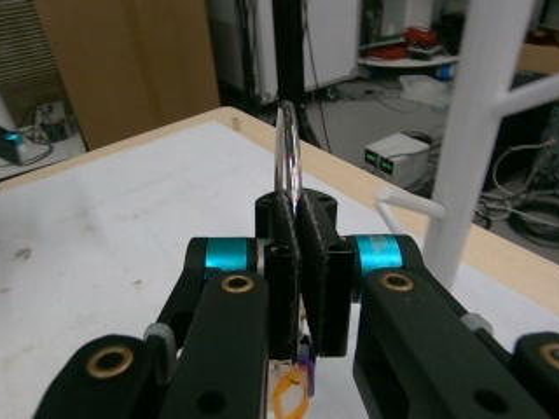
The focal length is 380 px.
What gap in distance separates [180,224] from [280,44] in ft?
3.755

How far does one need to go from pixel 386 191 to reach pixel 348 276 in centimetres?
8.3

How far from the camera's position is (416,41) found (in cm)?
280.6

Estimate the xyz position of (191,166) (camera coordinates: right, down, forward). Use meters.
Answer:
(-0.127, -0.061, 0.536)

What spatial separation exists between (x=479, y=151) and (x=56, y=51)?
6.243 feet

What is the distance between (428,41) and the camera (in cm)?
278.1

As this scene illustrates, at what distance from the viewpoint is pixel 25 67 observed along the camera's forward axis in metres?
2.464

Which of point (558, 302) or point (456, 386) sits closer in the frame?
point (456, 386)

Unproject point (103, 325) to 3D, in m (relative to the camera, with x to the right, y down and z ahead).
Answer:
(-0.151, 0.100, 0.314)

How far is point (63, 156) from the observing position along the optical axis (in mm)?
1785

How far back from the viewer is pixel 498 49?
0.491 feet

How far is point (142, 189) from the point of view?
0.495 meters

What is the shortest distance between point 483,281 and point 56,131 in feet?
7.126

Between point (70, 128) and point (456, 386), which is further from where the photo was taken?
point (70, 128)

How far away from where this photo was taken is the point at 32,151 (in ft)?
6.038

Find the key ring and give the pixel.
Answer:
[285, 152]

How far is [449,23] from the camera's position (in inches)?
118.81

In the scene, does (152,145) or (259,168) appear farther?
(152,145)
